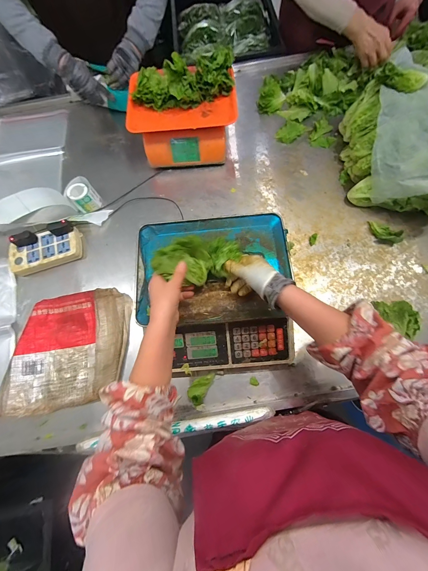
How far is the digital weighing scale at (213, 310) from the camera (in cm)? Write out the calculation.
Edges: (214, 217), (215, 372)
Physical span ≈ 35.5 cm
Span in the image = √((215 − 214)² + (372 − 217)²) = 155 px
Focal length ≈ 240 px
Depth = focal length × physical span ÷ span in the image = 240 × 35.5 ÷ 155 = 55.0 cm
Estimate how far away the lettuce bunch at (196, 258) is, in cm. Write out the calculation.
Edges: (154, 253), (240, 258)
Physical span ≈ 16.3 cm
Span in the image = √((240 − 154)² + (258 − 253)²) = 86 px
Depth = focal length × physical span ÷ span in the image = 240 × 16.3 ÷ 86 = 45.5 cm
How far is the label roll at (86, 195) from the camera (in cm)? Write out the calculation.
Edges: (70, 181), (98, 210)
Physical span ≈ 11.6 cm
Span in the image = √((98 − 70)² + (210 − 181)²) = 40 px
Depth = focal length × physical span ÷ span in the image = 240 × 11.6 ÷ 40 = 69.6 cm
